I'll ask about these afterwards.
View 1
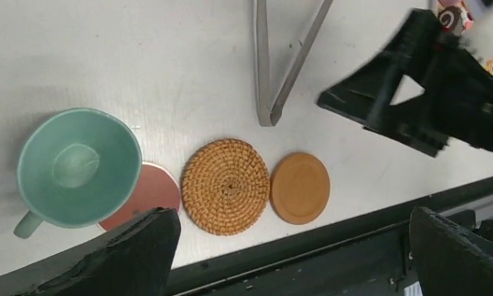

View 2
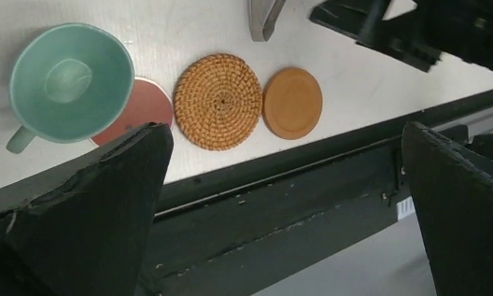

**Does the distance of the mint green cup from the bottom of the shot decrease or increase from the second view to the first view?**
Decrease

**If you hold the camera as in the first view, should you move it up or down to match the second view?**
Down

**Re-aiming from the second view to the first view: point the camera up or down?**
Up

